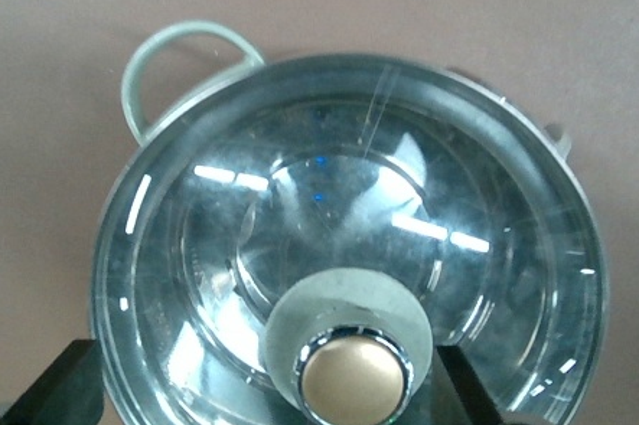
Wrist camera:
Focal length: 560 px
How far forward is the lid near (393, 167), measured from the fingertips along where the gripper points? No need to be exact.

18 centimeters

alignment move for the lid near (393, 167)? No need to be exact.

Right 6 centimeters, up 4 centimeters

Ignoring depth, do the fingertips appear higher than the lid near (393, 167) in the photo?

No

